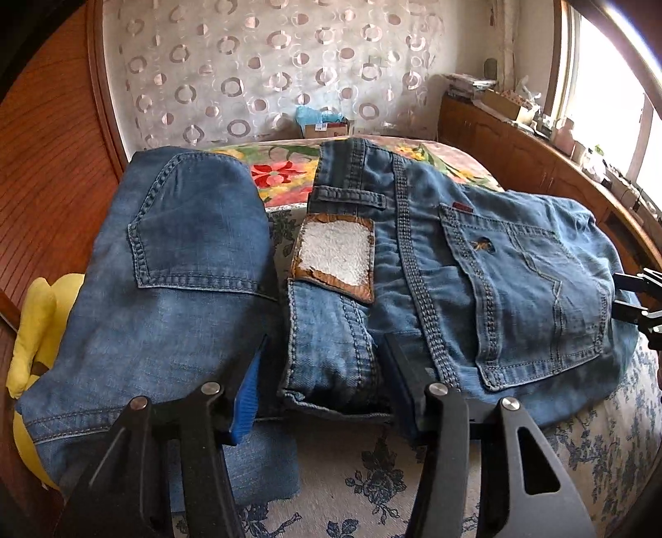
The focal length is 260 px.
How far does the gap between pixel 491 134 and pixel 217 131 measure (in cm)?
181.1

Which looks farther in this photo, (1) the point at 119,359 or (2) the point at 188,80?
(2) the point at 188,80

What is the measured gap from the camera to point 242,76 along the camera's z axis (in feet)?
3.81

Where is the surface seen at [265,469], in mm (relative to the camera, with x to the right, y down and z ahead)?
(-25, 80, 82)

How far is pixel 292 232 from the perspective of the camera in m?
0.21

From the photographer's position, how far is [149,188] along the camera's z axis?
6.44 inches

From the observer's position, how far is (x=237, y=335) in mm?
118

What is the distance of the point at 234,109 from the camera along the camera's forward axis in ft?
4.33

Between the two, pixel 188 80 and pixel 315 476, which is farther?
pixel 188 80

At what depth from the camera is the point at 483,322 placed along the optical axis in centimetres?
12.2

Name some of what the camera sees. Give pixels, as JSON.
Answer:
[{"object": "yellow plush toy", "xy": [37, 331]}]

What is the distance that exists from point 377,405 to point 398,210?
0.13 meters

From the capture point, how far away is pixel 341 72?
1.29 meters

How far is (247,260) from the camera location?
15.2 centimetres

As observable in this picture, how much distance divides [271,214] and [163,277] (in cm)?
12.8

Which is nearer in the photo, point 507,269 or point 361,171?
point 507,269

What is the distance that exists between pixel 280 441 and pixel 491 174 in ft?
5.96

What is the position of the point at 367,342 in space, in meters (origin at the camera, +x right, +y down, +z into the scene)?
(0.019, 0.029, 0.114)
